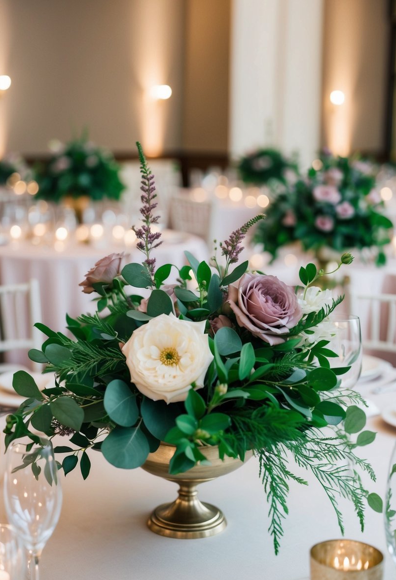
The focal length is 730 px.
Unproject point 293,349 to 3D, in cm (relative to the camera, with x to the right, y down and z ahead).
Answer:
(14, 9, 108)

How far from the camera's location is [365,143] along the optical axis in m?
11.2

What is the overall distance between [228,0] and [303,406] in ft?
31.1

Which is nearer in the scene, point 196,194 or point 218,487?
point 218,487

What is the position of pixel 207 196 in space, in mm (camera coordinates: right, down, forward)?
(100, -949, 7482)

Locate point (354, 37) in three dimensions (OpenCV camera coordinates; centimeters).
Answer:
(232, -376, 1094)

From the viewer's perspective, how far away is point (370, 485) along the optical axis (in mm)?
1309

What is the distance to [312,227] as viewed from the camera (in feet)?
10.6

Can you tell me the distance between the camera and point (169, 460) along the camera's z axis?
102 cm

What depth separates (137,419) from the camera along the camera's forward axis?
1.00m

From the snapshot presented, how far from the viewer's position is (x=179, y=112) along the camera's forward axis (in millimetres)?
10574

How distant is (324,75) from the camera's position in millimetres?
10918

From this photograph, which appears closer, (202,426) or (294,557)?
(202,426)

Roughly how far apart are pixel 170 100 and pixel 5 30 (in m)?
2.67

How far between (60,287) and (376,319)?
68.9 inches

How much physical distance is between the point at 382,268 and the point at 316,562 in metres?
2.95

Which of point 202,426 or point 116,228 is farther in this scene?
point 116,228

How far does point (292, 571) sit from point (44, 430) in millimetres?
403

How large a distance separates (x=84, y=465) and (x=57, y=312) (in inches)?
108

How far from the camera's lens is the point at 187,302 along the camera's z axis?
3.81 feet

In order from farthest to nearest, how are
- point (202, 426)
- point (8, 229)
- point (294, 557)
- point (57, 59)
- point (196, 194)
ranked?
point (57, 59) > point (196, 194) > point (8, 229) > point (294, 557) > point (202, 426)

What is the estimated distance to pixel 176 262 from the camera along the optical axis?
4137 millimetres

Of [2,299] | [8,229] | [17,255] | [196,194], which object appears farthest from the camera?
[196,194]
